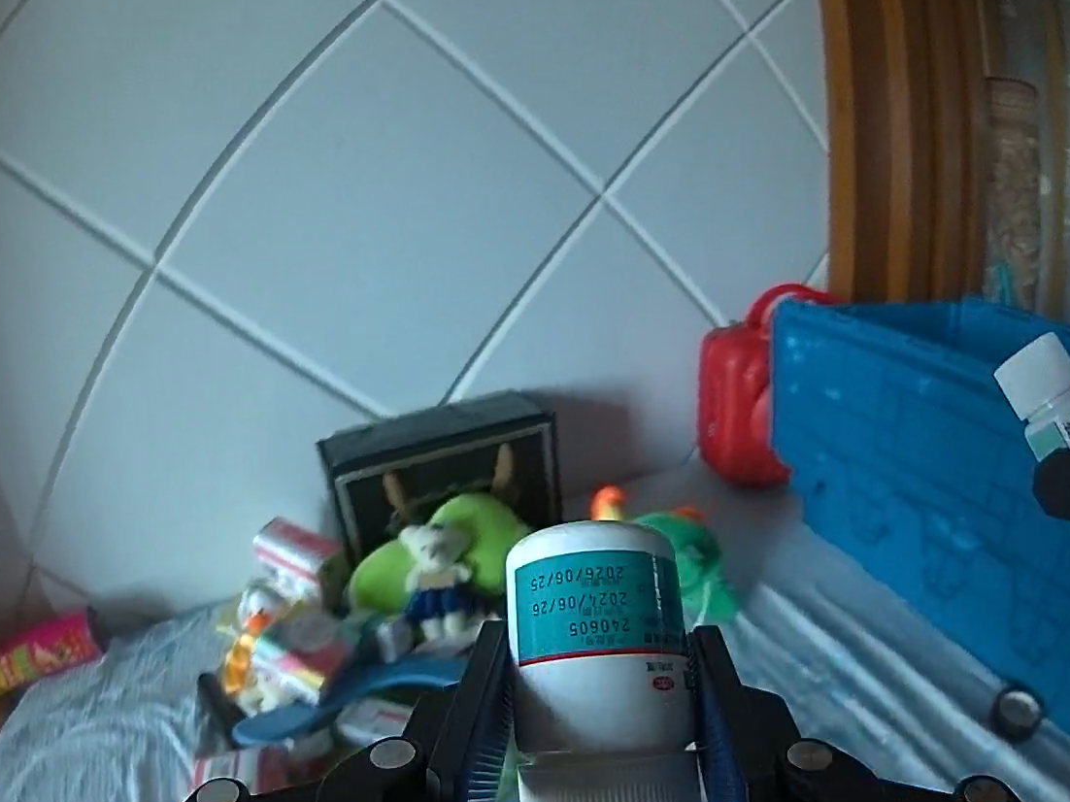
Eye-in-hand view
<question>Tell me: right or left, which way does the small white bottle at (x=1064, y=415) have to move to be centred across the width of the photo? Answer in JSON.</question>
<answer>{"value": "left"}</answer>
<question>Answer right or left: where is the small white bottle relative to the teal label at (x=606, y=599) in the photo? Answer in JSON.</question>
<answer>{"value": "right"}</answer>
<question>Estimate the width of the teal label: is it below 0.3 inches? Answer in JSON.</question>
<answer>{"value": false}</answer>
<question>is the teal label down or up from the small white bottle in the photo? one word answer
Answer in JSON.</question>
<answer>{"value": "down"}</answer>
